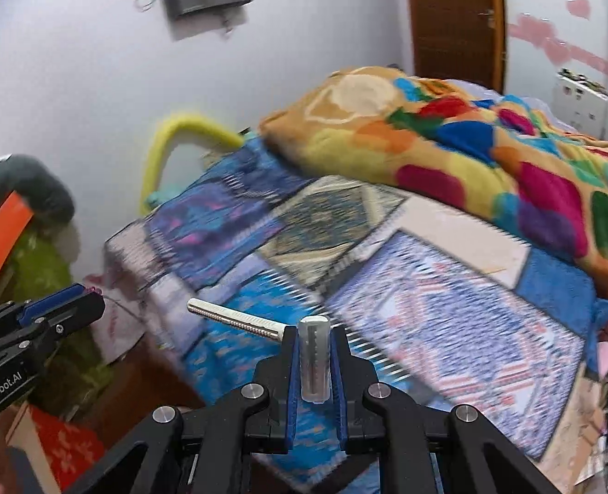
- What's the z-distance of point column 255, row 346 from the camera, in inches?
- Approx. 13.0 in
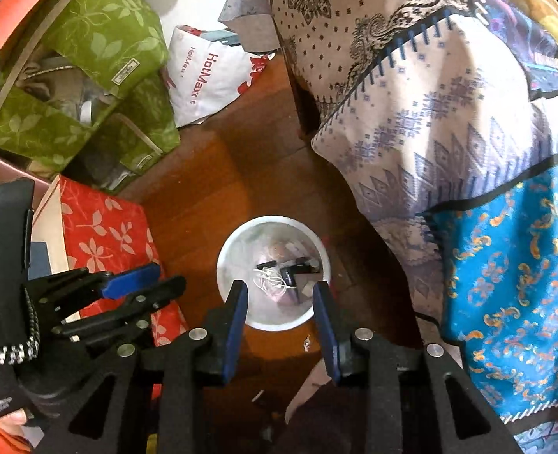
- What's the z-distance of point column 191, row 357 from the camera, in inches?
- Approx. 2.5 in
